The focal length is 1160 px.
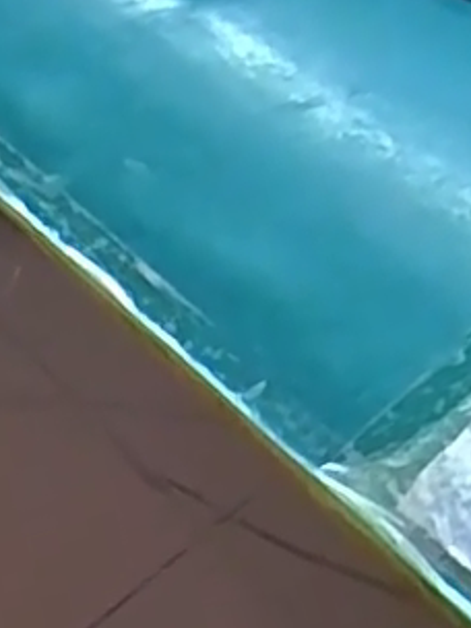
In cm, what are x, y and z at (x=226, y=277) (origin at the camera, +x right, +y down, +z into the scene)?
(-0.4, -1.5, 48.9)

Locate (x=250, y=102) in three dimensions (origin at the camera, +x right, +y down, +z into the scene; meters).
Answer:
(0.007, -0.103, 0.561)

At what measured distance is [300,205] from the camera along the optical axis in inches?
20.29

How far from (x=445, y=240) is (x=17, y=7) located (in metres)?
0.27

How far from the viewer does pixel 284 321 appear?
0.47 m

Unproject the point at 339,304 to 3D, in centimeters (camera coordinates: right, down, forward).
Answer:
(4.2, -0.4, 47.6)

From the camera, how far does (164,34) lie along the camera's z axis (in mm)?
593

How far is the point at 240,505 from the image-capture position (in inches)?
48.74

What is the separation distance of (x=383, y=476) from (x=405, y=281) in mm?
92

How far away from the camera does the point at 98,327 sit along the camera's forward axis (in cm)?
133.0

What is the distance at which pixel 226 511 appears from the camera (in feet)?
4.08

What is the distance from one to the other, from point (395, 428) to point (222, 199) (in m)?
0.14

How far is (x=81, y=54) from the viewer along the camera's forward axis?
58.2 cm

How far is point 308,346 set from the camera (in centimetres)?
46.3

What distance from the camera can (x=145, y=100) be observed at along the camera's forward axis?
56.2cm
